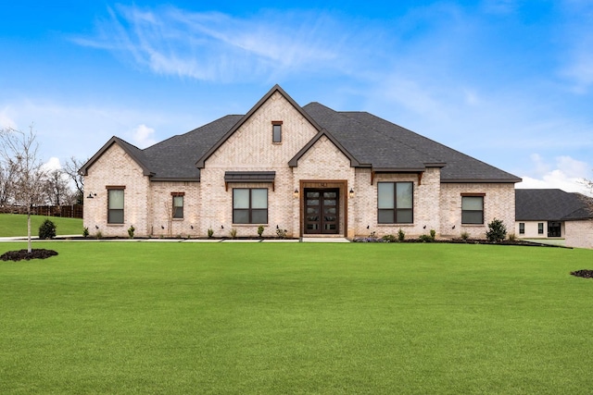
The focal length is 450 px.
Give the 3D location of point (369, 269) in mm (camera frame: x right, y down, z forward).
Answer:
(2169, 2155, 13508)

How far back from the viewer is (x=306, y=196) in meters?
29.5

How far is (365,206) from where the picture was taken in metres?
28.2

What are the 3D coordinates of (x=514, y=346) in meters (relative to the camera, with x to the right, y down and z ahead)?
(2.90, 1.98, 6.03)

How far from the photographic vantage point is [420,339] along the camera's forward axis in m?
6.29

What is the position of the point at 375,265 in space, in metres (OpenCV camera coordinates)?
(2.55, 2.17, 14.55)

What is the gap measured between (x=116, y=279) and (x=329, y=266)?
6162mm

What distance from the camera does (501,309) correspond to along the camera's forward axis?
8266 millimetres

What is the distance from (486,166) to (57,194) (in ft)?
233

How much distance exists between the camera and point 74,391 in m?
4.63

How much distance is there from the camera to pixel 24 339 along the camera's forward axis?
6.41 metres

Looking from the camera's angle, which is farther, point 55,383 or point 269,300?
point 269,300

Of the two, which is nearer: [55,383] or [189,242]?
[55,383]

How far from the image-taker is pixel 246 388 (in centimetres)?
464

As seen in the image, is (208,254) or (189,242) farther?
(189,242)

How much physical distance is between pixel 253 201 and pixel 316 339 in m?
22.8

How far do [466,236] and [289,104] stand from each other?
14.0 metres

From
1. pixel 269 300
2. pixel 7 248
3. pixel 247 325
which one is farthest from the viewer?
pixel 7 248

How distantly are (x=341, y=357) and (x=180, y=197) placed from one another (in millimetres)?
26307

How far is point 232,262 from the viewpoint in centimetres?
1519

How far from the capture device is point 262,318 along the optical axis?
755 cm

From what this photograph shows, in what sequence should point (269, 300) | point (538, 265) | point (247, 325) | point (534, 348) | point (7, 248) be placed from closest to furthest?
point (534, 348), point (247, 325), point (269, 300), point (538, 265), point (7, 248)

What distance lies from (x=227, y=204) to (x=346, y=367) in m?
24.2
